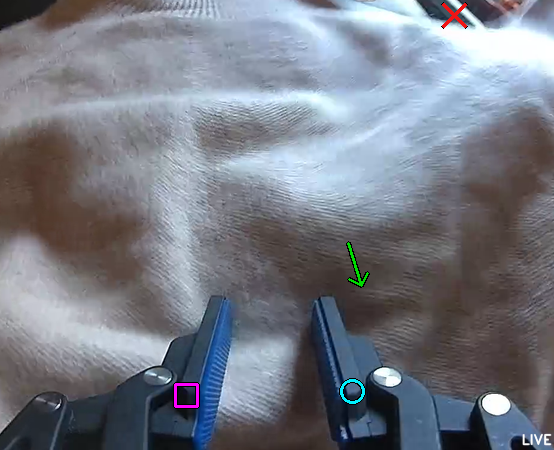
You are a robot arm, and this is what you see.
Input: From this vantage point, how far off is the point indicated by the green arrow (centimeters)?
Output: 12.0
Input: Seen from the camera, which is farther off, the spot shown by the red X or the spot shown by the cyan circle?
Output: spot shown by the red X
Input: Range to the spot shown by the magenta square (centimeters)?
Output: 7.3
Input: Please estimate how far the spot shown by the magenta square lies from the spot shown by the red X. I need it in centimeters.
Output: 97.9
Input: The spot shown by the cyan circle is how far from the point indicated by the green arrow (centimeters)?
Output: 5.0
